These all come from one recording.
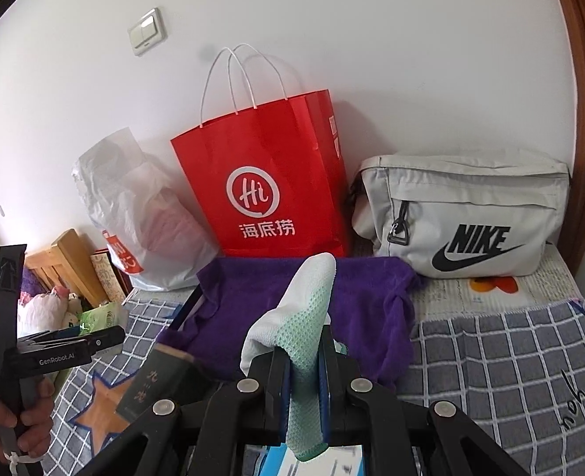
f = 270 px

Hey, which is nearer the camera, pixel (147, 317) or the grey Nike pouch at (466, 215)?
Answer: The grey Nike pouch at (466, 215)
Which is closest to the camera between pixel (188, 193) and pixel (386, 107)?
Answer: Pixel (386, 107)
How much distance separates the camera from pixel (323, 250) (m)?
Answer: 0.421 m
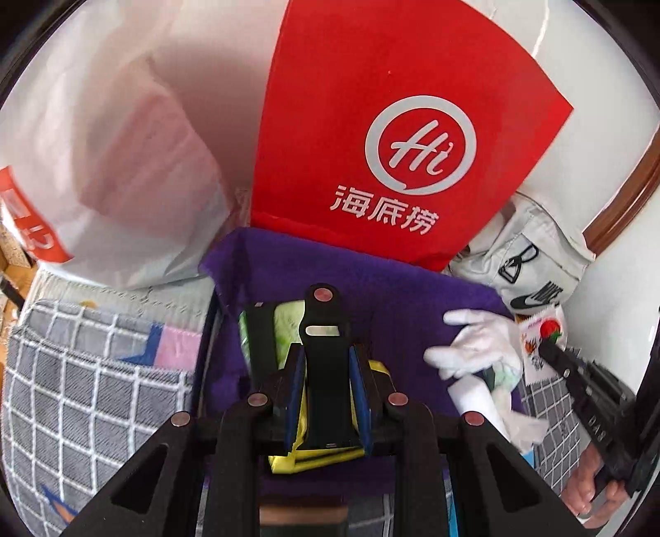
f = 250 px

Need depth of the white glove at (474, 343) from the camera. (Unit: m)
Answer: 0.205 m
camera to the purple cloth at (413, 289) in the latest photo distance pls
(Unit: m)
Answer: 0.268 m
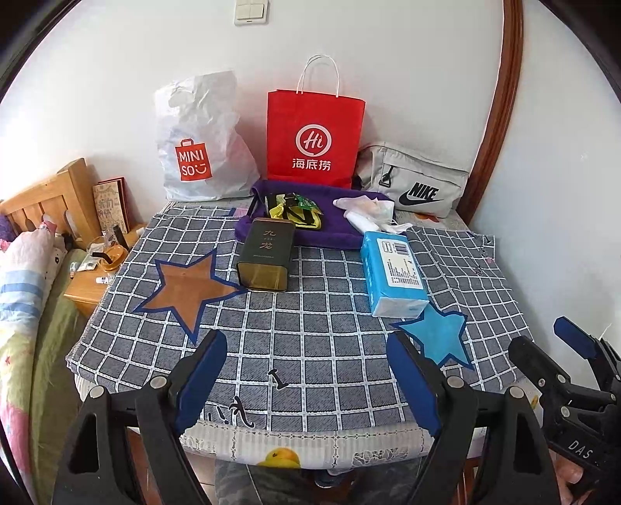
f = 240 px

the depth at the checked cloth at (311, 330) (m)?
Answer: 0.345 m
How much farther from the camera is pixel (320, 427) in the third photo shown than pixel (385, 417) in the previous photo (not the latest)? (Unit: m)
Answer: 0.170 m
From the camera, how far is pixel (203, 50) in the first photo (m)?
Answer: 0.390 m
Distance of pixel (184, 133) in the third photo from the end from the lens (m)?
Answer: 0.372 m
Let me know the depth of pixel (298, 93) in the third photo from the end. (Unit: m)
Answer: 0.408 m
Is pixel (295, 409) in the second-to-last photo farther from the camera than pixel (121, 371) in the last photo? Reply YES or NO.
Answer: NO
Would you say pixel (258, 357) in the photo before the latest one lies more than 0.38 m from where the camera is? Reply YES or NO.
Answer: NO
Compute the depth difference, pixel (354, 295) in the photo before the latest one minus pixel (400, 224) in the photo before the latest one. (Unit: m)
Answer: 0.035 m
